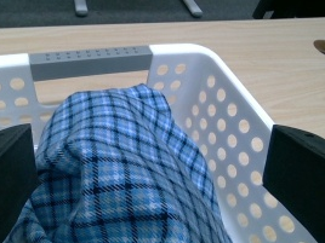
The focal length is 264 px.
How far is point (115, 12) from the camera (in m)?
1.654
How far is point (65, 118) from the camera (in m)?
0.130
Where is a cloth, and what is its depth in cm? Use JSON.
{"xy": [123, 178], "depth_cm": 9.0}
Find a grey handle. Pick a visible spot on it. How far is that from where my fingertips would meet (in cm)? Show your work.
Where the fingertips would meet: pixel (148, 140), depth ≈ 11.4 cm
Grey handle: pixel (91, 62), depth ≈ 16.9 cm
Forward = object depth − fingertip depth = 16.9 − 11.4 = 5.5 cm
Right of the fingertips ≈ -3.2 cm
Down from the fingertips ≈ -4.7 cm
Straight-line distance = √(forward² + right² + down²) = √(5.5² + (-3.2)² + (-4.7)²) = 7.9 cm
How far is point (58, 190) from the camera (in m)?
0.097
